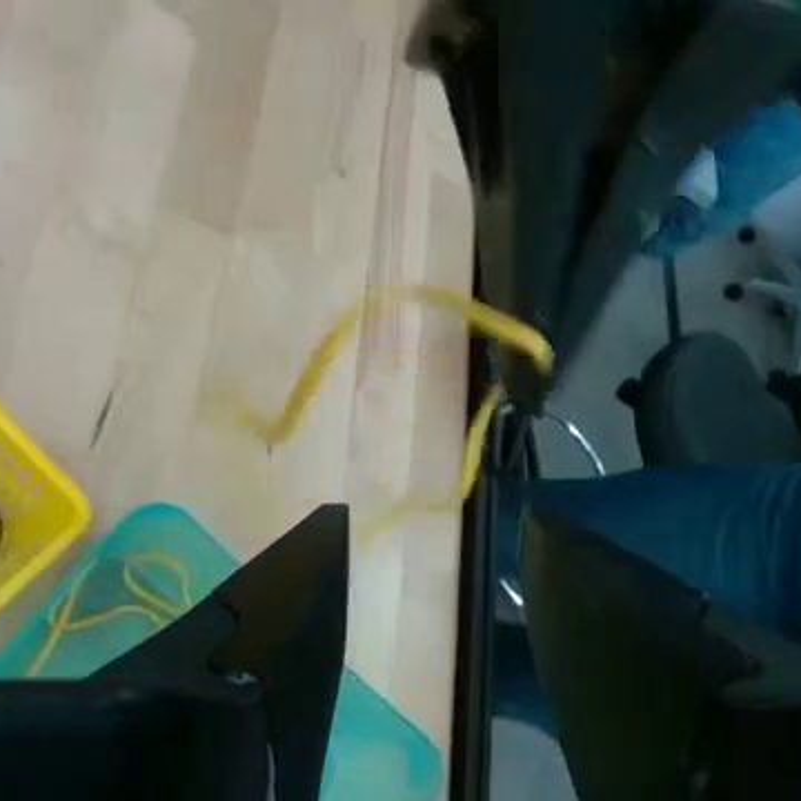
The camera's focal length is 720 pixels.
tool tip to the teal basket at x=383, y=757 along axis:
0.169 m.
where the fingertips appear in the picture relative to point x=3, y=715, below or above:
Above.
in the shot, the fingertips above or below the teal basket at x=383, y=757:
Above.
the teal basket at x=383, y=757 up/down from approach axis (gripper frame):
Down 0.218 m.
